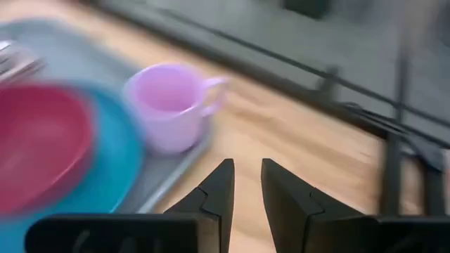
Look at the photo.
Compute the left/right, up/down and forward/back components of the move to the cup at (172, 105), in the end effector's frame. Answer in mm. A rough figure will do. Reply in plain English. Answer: In the gripper frame, the offset from the fingertips to the cup at (172, 105) is 84 mm to the left, 26 mm down and 211 mm forward.
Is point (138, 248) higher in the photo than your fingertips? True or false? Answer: False.
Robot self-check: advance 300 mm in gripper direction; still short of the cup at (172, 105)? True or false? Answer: false
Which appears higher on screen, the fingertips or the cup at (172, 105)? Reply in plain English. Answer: The cup at (172, 105) is higher in the image.
